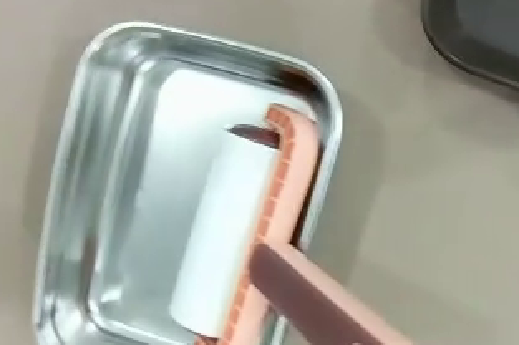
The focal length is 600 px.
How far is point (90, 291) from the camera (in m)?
0.329
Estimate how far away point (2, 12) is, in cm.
30.9
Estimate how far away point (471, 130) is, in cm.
31.7
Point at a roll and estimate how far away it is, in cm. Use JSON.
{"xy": [242, 166], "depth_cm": 27.6}
